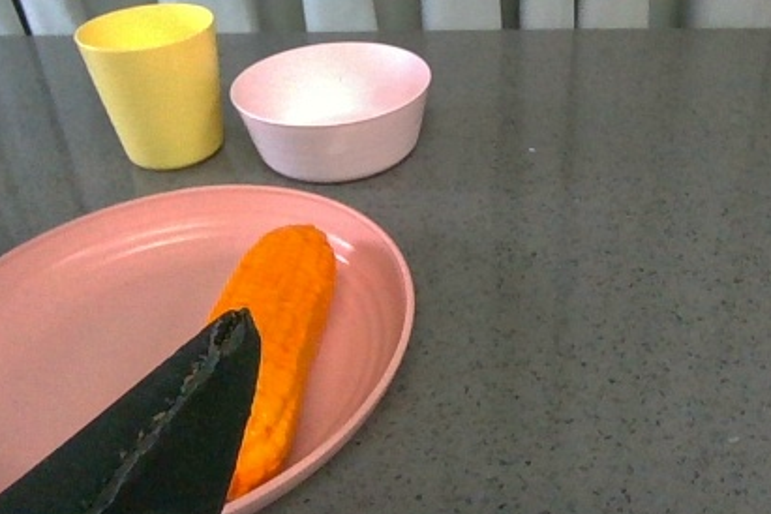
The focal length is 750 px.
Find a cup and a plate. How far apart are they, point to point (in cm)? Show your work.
Cup: pixel (149, 55), depth ≈ 40.3 cm
Plate: pixel (66, 321), depth ≈ 32.9 cm
Offset in the image plane ≈ 12.8 cm
Depth offset = 40.3 − 32.9 = 7.4 cm
Straight-line distance = √(offset in the image plane² + depth offset²) = √(12.8² + 7.4²) = 14.8 cm
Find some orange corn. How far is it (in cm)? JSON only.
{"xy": [282, 280], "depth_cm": 30.3}
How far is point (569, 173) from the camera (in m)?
0.446
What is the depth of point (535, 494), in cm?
25.7
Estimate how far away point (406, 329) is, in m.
0.289
